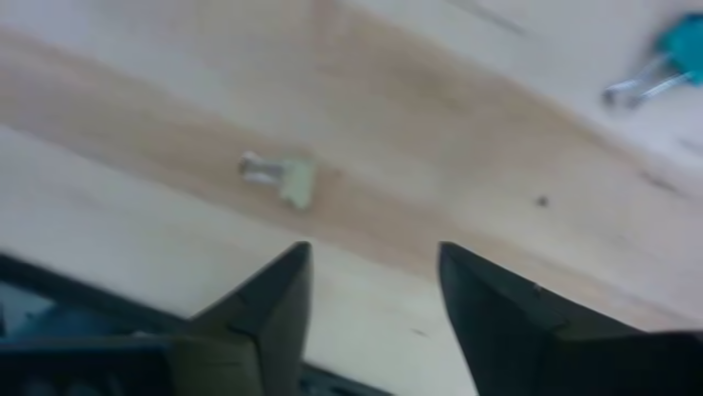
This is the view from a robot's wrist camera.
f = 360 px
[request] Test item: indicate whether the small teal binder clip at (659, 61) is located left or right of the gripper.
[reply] right
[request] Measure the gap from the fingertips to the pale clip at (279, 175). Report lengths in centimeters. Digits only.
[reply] 4.5
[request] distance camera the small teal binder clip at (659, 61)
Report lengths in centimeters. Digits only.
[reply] 9.2
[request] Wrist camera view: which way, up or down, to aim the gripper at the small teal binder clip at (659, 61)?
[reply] up
